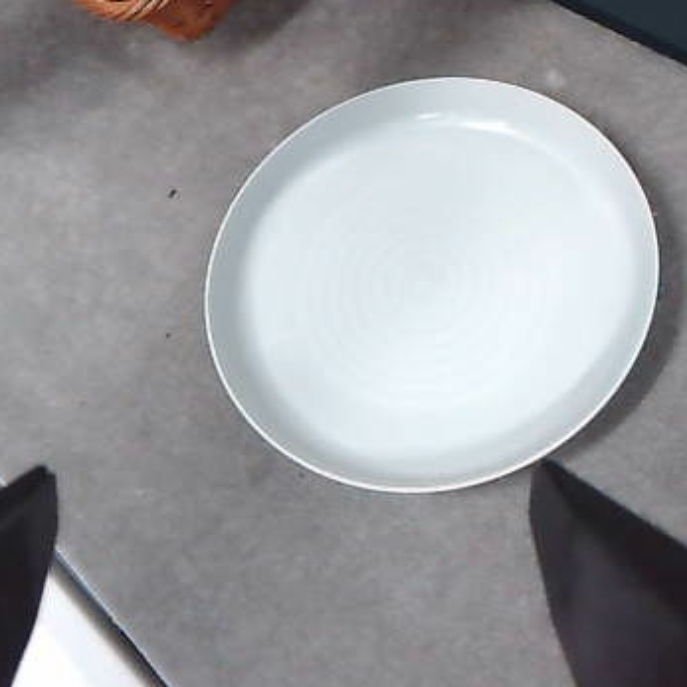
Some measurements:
The lateral shift required before the jaws line up with the grey plate seen at (432, 280) is 59 millimetres right.
The along-axis distance from the fingertips to the grey plate seen at (432, 280) works out to 247 millimetres.
